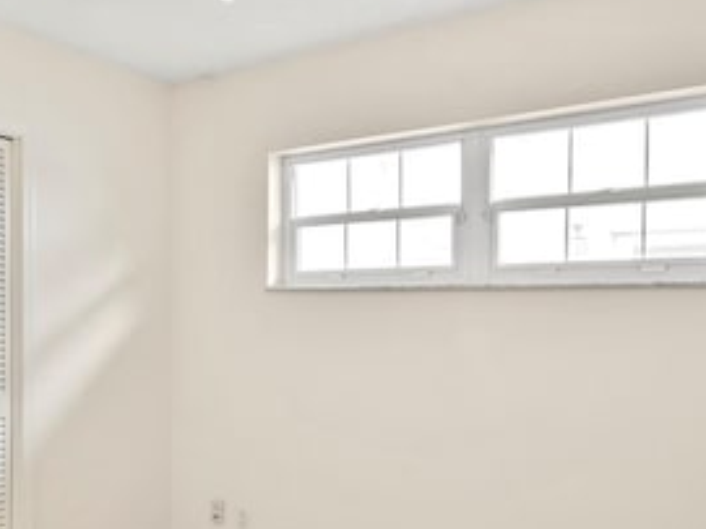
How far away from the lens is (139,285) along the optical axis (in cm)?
364

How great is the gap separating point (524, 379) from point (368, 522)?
0.92 metres

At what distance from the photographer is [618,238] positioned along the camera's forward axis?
2.95 metres

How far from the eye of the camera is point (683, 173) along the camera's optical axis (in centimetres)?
289

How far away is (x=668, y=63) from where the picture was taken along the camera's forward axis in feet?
9.48

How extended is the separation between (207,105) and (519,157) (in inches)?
60.6

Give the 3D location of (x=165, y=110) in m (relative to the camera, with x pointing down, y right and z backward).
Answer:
(-0.78, -0.97, -3.89)

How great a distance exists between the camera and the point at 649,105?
2938mm

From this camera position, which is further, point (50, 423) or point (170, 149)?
point (170, 149)

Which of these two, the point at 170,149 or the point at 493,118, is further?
the point at 170,149

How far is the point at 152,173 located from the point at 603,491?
2438mm

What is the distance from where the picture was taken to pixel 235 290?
3.67m

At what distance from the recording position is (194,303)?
3788 millimetres

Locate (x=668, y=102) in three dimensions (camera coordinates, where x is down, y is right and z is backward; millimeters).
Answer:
(-526, 1027, -2907)

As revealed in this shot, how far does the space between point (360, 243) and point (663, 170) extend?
1.18m

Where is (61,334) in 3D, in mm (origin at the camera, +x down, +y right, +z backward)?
(304, -1280, -3184)

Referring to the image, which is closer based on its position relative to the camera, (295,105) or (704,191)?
(704,191)

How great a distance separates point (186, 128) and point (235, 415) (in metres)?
1.46

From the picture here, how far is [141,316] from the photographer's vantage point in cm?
364

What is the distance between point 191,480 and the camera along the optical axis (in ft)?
12.3

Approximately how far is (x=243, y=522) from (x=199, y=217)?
4.98 ft
